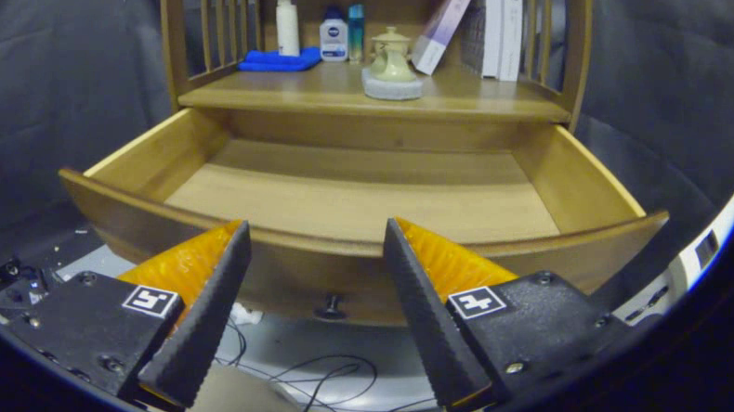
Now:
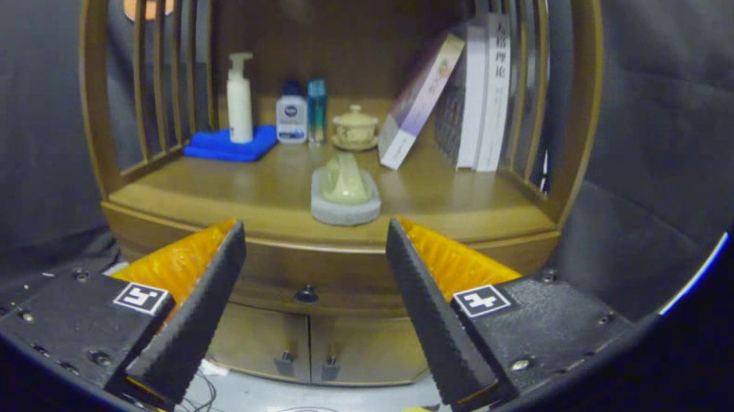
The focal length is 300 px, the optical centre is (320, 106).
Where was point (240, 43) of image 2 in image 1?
out of view
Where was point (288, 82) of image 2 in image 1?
[330, 8]
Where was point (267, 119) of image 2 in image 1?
[311, 41]
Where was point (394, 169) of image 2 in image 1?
[428, 74]
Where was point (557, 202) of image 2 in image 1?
[568, 98]
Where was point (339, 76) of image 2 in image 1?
[375, 4]
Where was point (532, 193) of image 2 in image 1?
[548, 92]
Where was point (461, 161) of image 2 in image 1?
[485, 71]
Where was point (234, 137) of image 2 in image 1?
[284, 53]
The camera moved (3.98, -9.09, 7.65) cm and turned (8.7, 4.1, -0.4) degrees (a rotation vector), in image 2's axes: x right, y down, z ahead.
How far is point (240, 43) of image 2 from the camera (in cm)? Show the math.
Match in image 1: out of view, so can't triangulate
Depth by eye ≈ 58.5 cm
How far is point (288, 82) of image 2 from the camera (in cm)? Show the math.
Match in image 1: (330, 8)
Lens distortion: too large to triangulate
Depth by eye ≈ 57.0 cm
